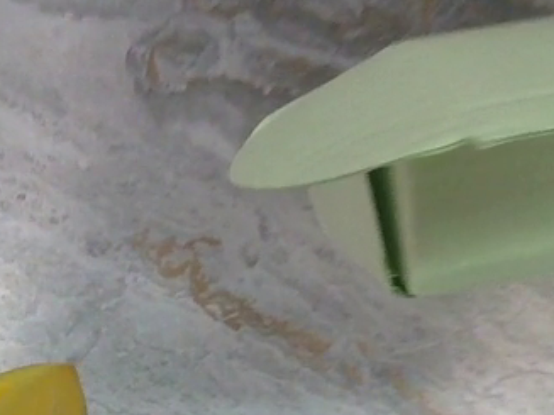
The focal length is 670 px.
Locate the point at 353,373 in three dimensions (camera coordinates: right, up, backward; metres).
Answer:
(0.025, -0.054, -0.221)

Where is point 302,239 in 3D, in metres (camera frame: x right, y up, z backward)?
(0.008, -0.010, -0.217)

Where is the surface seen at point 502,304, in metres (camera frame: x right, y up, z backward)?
(0.076, -0.032, -0.222)

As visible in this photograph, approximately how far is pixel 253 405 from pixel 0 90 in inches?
4.98

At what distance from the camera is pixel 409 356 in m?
0.222

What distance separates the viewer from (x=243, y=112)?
0.212m

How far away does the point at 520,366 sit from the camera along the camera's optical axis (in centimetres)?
22.4

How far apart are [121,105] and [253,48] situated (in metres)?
0.045

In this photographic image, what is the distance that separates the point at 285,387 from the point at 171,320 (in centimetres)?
4.2

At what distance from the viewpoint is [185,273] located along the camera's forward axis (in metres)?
0.216

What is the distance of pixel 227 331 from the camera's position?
218 millimetres

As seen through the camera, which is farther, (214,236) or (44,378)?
(214,236)

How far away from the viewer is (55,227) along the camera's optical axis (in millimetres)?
213

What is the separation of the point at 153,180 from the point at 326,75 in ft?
0.211

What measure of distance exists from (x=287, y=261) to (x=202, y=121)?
0.172ft

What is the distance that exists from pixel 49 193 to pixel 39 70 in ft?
0.126

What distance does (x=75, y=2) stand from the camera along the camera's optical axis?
0.207 meters

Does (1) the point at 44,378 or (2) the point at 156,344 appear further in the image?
(2) the point at 156,344

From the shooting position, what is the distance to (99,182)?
0.212 m

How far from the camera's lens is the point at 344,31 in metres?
0.212
